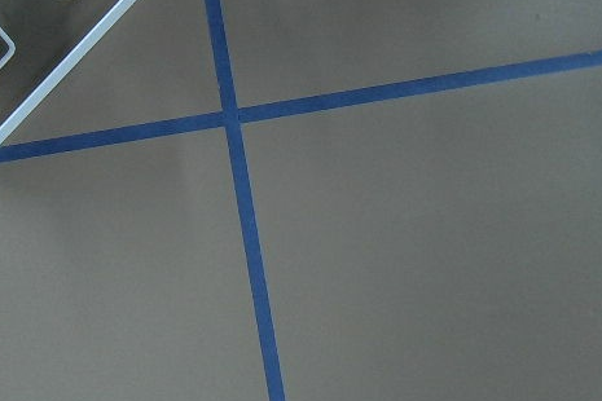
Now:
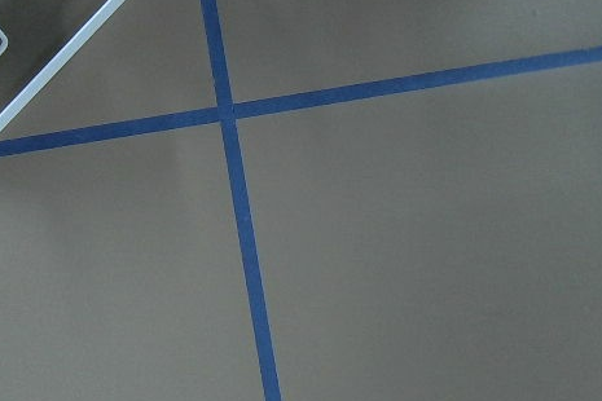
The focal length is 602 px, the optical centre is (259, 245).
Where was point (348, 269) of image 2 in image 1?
[353, 272]
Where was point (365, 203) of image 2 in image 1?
[369, 207]
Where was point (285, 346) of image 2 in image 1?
[290, 348]
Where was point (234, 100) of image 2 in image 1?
[239, 105]
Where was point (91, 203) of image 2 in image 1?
[97, 207]
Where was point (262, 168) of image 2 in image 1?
[266, 172]
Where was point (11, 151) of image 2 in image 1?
[18, 156]
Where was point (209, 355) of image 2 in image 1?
[214, 357]
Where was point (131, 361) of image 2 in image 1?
[137, 364]
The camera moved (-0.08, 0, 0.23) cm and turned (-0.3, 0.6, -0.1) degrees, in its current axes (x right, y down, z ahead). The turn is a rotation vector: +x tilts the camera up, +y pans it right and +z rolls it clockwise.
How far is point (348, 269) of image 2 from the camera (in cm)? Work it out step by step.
In image 1: (353, 272)
Lens distortion: small
Corrected for the turn = (353, 272) rotated by (0.3, -0.6, 0.1) degrees = (346, 269)
Shift in x = 346 - 348 = -2 px, too small to triangulate
Depth ≈ 38.6 cm
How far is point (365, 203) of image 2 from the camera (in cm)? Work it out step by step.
In image 1: (369, 207)
Lens distortion: small
Corrected for the turn = (369, 207) rotated by (0.3, -0.6, 0.1) degrees = (363, 204)
Shift in x = 363 - 365 = -2 px, too small to triangulate
Depth ≈ 38.7 cm
